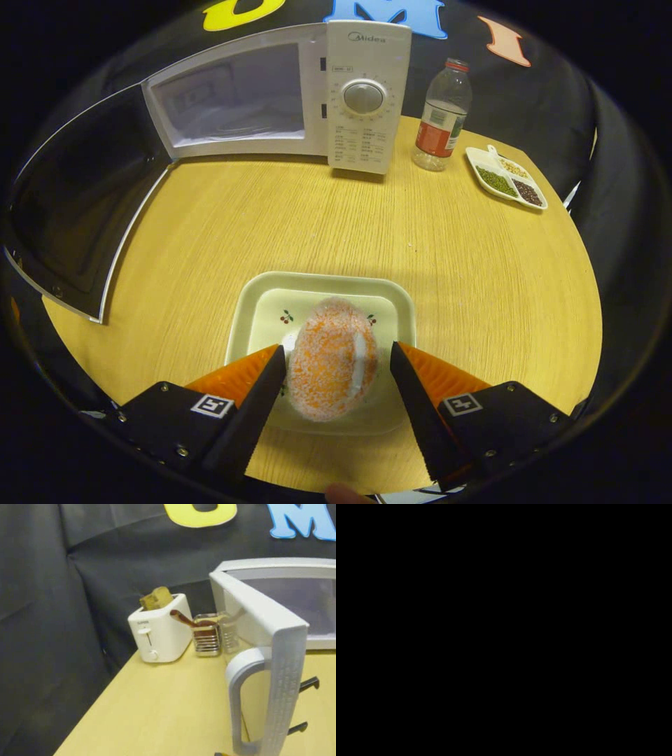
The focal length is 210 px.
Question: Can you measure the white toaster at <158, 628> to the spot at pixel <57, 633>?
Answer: 50.2cm.

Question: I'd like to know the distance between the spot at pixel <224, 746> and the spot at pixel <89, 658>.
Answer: 79.5cm.

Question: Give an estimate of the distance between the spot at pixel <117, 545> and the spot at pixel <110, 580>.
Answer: 19.8cm.

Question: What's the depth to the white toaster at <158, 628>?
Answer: 54.7cm.

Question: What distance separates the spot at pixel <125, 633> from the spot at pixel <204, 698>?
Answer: 74.9cm.

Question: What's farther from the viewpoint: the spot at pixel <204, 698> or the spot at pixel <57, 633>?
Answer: The spot at pixel <57, 633>.

